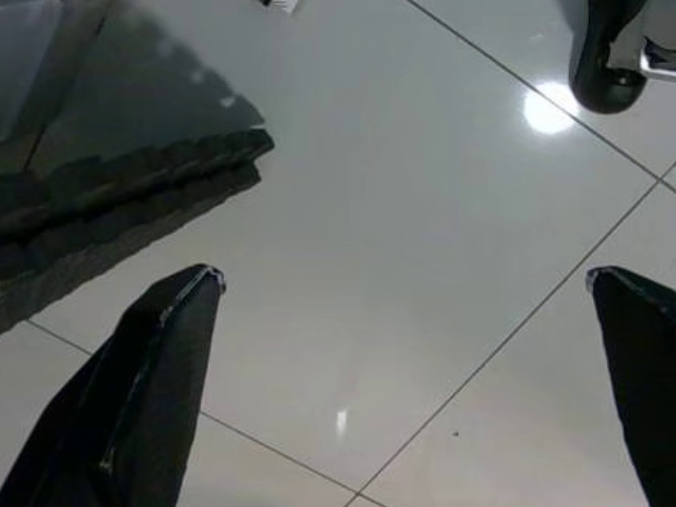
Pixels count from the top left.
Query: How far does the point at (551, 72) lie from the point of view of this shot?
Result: 59.2 cm
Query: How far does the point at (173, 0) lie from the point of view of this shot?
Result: 59.4 cm
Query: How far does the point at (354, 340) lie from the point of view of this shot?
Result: 77.0 cm
